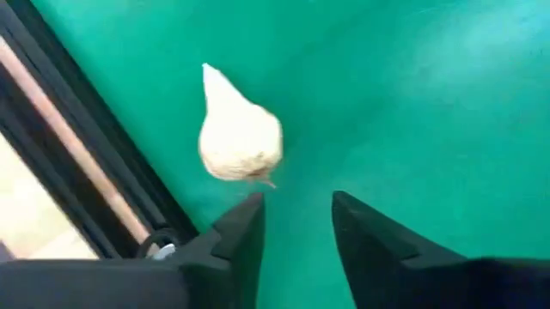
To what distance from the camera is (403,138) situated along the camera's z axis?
15.8 centimetres

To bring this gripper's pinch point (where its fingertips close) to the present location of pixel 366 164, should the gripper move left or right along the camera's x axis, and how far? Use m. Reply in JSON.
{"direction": "right", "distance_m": 0.043}

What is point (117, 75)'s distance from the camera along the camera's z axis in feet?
0.613

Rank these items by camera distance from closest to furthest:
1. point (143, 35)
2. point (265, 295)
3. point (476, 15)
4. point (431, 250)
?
point (431, 250), point (476, 15), point (143, 35), point (265, 295)

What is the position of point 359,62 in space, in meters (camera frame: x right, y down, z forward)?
(0.046, -0.053, 0.153)

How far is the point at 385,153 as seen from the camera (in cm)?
16.2

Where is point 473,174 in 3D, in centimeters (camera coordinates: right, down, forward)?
(11.1, 1.0, 15.5)

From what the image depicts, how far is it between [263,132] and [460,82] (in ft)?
0.350

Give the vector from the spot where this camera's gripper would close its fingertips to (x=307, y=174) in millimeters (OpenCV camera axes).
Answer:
(9, -8, 66)

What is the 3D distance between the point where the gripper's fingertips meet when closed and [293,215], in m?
0.078

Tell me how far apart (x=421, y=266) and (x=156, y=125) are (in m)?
0.180

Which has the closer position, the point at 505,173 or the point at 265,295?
the point at 505,173

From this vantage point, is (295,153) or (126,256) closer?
(295,153)

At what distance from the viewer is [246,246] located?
0.070 metres

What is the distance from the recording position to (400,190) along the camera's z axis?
0.166 m

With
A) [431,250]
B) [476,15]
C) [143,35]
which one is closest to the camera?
[431,250]

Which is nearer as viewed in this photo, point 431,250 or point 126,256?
point 431,250

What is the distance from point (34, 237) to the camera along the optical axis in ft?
0.757

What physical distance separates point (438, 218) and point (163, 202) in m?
0.178

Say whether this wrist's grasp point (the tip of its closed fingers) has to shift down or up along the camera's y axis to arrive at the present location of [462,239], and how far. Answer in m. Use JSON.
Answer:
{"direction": "down", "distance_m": 0.030}

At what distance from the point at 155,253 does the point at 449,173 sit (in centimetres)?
19.2

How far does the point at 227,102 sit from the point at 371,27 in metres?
0.087

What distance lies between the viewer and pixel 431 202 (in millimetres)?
163

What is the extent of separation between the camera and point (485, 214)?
0.159 meters

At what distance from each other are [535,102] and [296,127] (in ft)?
0.405

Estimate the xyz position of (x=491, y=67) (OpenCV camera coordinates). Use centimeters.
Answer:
(11.0, -4.6, 14.0)

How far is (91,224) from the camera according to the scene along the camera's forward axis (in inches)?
7.93
